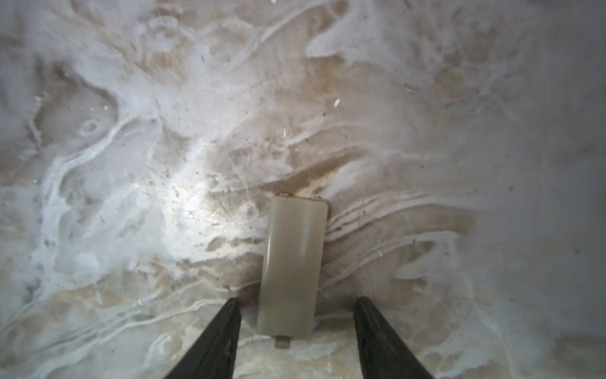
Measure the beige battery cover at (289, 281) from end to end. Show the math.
Actual size ≈ 6.6 cm
Opposite edges: (281, 346), (300, 198)
Apparent size = sqrt((300 - 281)^2 + (346 - 198)^2) = 149 px
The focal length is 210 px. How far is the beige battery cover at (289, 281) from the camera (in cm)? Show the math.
Depth = focal length * actual size / apparent size = 210 * 6.6 / 149 = 9.3 cm
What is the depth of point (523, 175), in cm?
8.5
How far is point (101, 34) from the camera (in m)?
0.079
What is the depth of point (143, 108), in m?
0.083
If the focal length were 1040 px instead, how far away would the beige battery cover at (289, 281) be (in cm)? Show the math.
Depth = focal length * actual size / apparent size = 1040 * 6.6 / 149 = 46.1 cm
